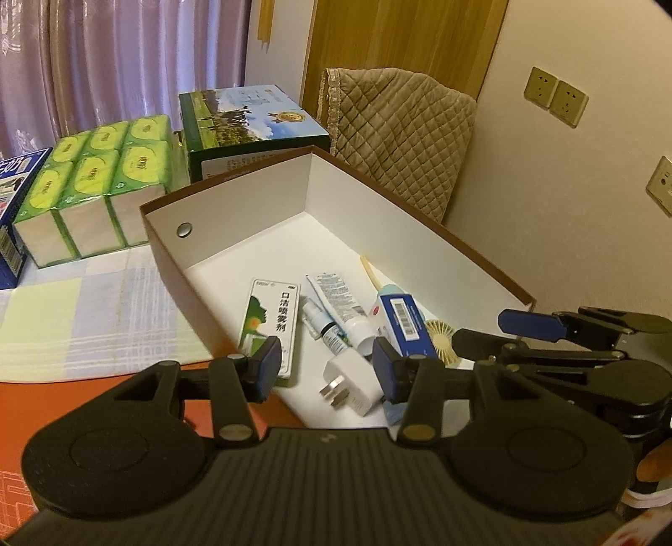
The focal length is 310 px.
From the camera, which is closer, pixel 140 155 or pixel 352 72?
pixel 140 155

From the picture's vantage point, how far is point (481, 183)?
79.1cm

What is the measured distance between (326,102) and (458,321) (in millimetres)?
473

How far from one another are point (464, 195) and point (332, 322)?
2.351 ft

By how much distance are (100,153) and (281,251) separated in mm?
338

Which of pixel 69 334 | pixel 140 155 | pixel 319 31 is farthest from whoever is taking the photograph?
pixel 319 31

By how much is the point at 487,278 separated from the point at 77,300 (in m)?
0.491

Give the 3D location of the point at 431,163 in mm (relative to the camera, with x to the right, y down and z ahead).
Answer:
(255, -261, 726)

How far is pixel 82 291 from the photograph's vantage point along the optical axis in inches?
12.45

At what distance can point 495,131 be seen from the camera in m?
0.698

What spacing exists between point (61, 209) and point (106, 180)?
0.073 meters

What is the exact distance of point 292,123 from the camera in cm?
42.4

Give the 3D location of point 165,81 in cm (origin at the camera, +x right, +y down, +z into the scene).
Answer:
(-68.5, -78.1, 101.3)

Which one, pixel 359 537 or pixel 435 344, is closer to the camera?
pixel 359 537

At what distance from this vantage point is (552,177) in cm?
58.3

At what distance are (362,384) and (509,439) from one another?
8.60 inches

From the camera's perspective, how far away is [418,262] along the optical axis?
1.193 feet

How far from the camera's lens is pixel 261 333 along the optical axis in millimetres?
297

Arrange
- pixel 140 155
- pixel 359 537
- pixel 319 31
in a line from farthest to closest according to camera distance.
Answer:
pixel 319 31 → pixel 140 155 → pixel 359 537

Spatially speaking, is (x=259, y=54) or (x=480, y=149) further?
(x=259, y=54)

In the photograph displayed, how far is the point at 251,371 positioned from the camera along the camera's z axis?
0.104 m

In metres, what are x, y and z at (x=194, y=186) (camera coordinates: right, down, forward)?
(-0.144, -0.087, 0.306)

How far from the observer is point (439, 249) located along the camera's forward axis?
1.096 feet
